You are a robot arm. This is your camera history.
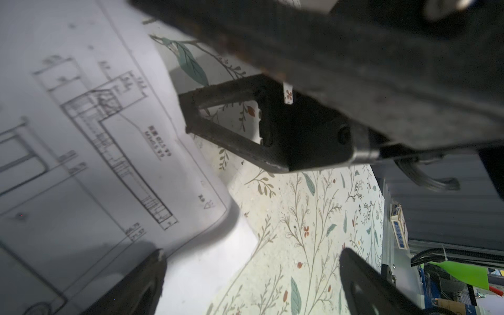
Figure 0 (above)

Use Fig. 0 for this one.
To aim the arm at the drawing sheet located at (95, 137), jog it 2.8 inches left and 2.4 inches up.
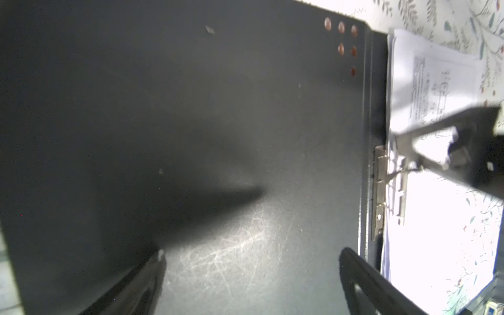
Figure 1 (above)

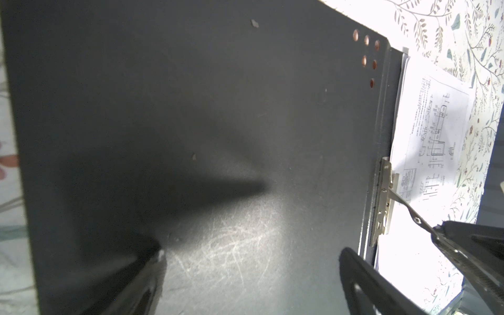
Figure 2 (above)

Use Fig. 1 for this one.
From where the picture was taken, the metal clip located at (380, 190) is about 7.3 inches away.
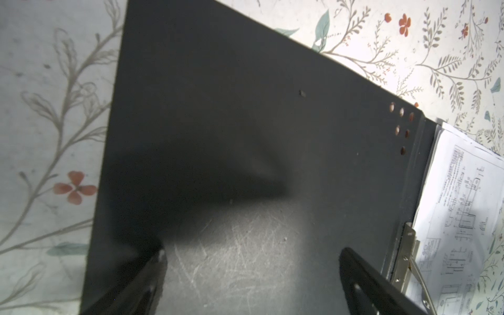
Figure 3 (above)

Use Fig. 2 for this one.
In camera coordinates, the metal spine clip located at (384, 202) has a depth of 7.9 inches.
